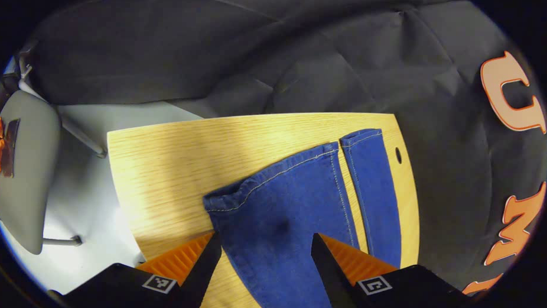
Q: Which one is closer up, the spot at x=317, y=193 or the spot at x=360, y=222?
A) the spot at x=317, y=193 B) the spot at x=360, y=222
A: A
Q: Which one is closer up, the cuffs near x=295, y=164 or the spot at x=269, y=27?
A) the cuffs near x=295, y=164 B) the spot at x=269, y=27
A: A
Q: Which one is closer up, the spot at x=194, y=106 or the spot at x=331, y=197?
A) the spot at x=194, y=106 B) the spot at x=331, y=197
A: B
